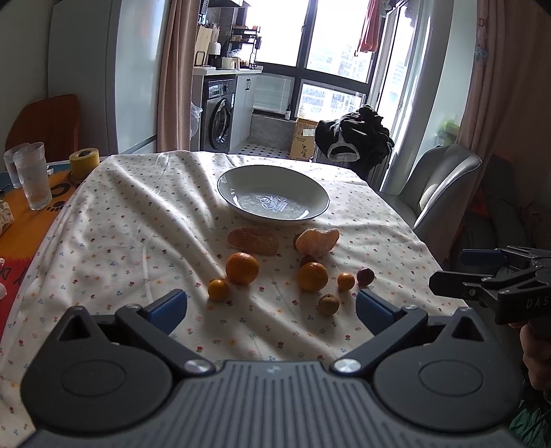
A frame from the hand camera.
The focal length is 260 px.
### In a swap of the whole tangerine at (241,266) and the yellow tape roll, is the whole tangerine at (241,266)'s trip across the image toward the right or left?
Left.

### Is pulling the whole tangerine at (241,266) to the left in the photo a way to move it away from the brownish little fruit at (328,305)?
Yes.

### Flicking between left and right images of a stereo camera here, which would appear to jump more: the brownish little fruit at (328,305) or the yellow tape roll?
The brownish little fruit.

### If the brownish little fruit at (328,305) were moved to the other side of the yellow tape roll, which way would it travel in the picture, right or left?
Left.

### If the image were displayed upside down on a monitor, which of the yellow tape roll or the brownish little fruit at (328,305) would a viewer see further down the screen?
The yellow tape roll.

